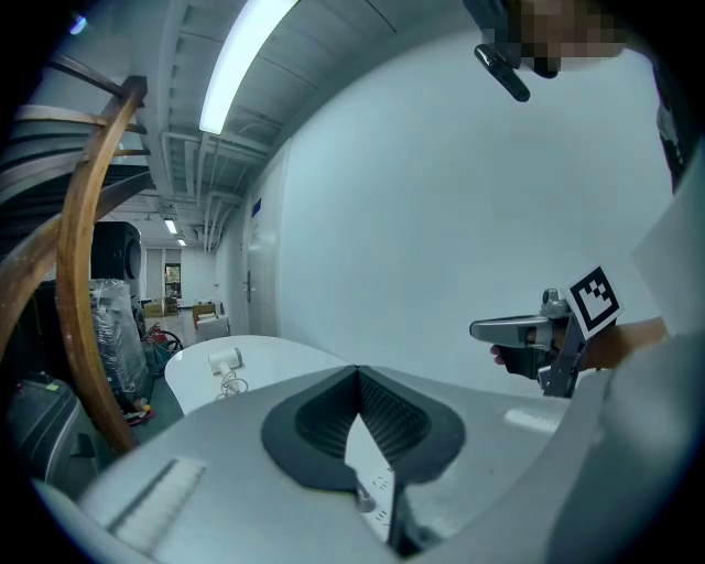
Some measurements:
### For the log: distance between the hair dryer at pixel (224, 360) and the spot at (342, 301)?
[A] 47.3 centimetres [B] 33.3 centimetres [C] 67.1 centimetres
[A] 47.3 centimetres

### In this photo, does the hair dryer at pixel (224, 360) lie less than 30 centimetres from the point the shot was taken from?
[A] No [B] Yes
[A] No

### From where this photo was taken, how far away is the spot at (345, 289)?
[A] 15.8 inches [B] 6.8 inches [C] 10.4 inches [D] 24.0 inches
[D] 24.0 inches

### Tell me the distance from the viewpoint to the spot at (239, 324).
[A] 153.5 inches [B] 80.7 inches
[B] 80.7 inches

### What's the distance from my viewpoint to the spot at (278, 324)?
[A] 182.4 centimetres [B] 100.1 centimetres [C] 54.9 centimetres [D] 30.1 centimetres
[B] 100.1 centimetres

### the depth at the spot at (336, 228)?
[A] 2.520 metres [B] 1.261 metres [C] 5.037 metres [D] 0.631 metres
[D] 0.631 metres

